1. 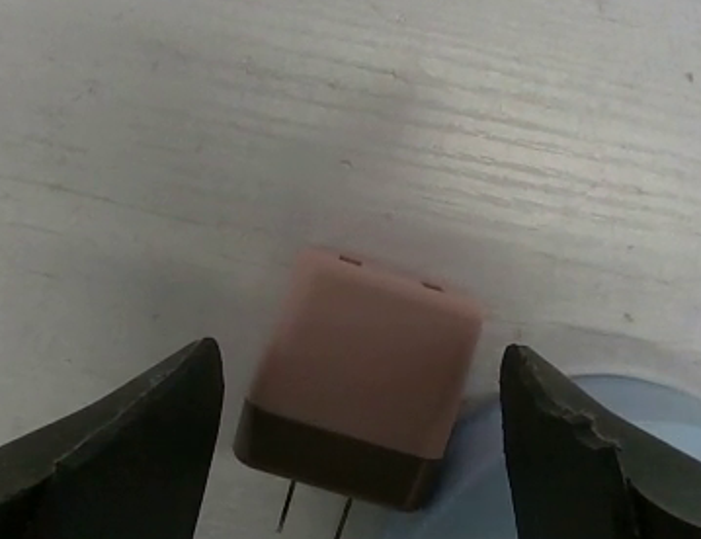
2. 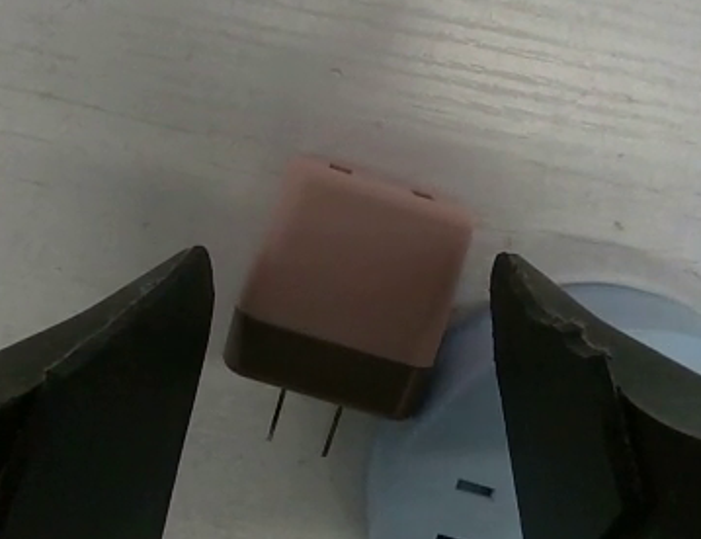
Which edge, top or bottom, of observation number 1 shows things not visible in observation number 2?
top
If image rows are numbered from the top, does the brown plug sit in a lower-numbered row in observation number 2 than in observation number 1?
yes
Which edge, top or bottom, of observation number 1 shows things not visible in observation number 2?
top
